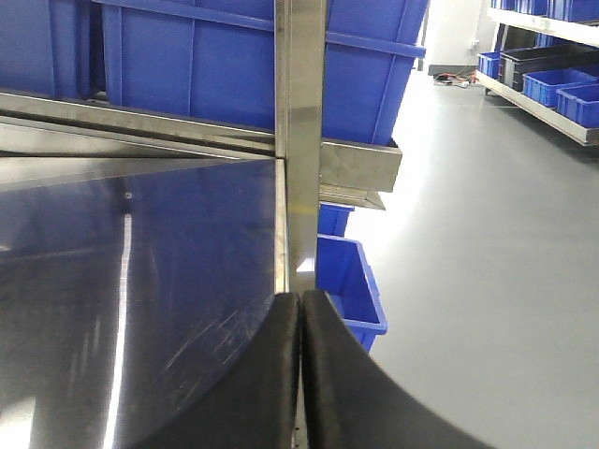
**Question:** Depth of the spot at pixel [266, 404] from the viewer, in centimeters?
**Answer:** It's 6.9 cm away.

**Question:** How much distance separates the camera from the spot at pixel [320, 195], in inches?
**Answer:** Close to 30.0 in.

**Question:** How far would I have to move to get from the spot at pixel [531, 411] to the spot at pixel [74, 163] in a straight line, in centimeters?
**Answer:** ~125.0 cm

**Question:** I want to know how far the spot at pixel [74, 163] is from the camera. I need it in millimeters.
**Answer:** 624 mm from the camera.

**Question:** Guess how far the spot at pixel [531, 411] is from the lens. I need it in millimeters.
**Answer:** Its depth is about 1235 mm.

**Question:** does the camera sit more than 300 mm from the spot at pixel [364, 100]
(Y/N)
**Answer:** Y

